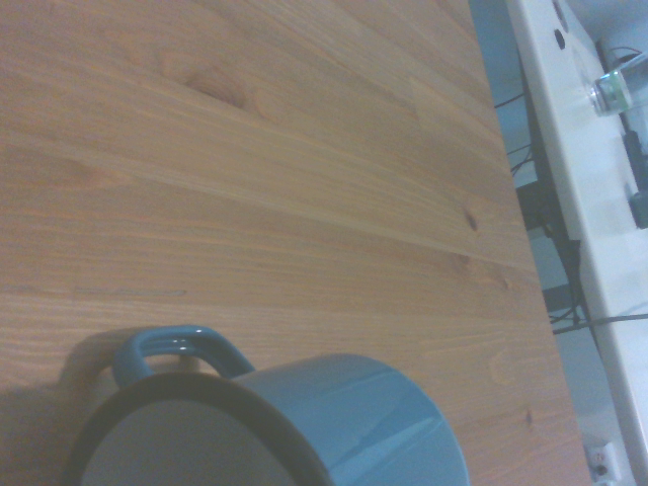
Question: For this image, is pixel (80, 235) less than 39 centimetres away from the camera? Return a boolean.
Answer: True

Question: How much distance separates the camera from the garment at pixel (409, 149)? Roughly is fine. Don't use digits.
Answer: Not in frame.

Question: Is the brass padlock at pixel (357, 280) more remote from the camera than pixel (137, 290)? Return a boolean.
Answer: Can't see any brass padlock.

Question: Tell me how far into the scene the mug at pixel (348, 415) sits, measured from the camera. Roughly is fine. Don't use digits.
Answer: Fifteen centimetres.

